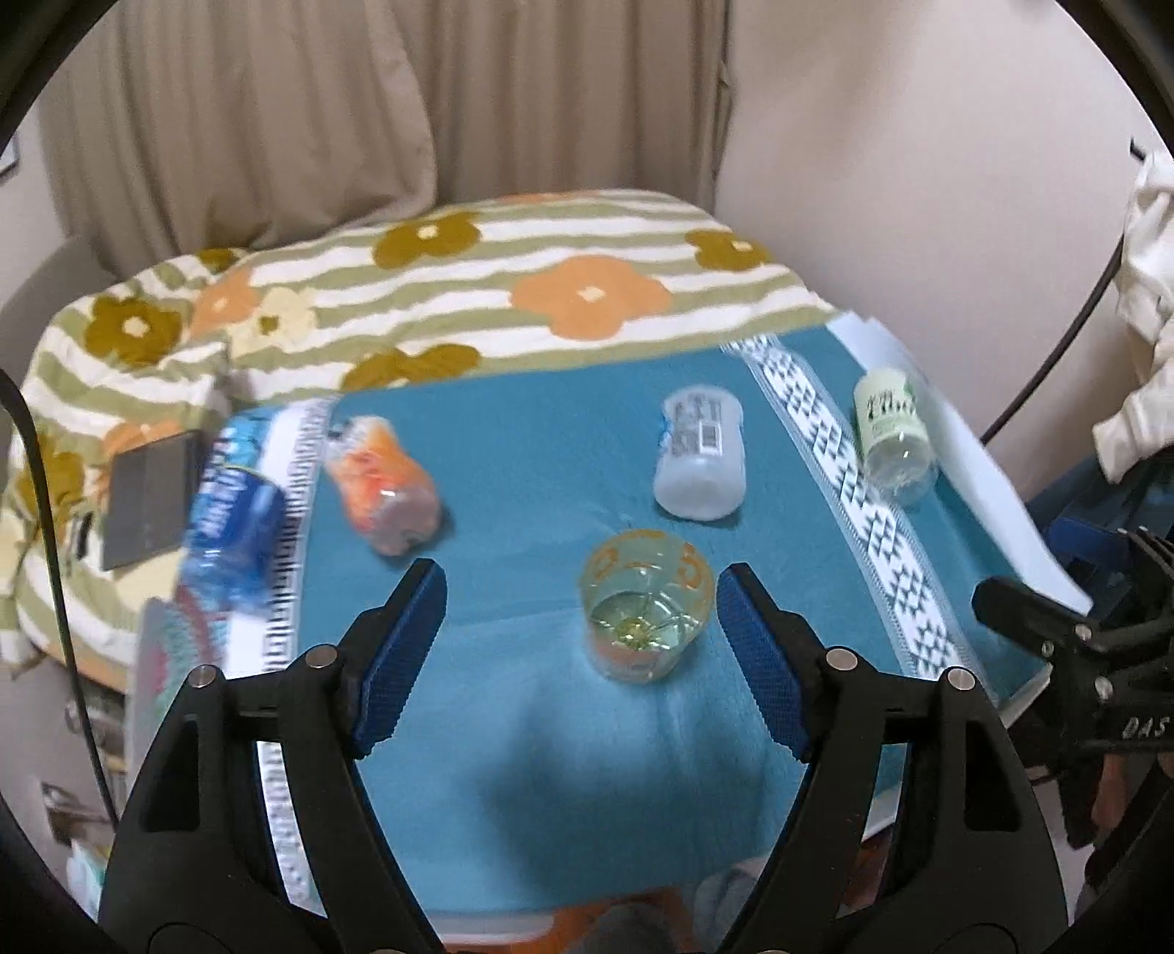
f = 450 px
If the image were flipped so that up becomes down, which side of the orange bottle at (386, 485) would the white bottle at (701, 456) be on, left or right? right
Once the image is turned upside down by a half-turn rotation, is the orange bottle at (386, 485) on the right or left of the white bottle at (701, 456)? right
